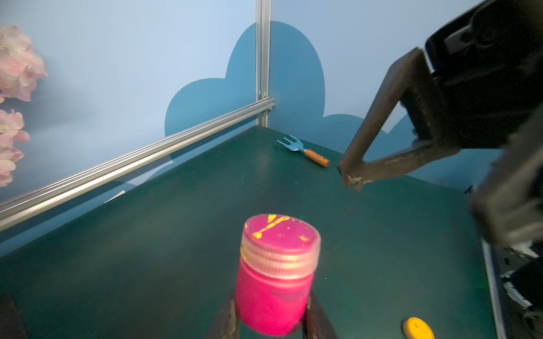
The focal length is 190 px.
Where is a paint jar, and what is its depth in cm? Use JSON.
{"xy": [280, 250], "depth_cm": 7.2}
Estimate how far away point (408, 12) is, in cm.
42.2
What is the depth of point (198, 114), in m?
0.558
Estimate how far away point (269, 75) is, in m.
0.680
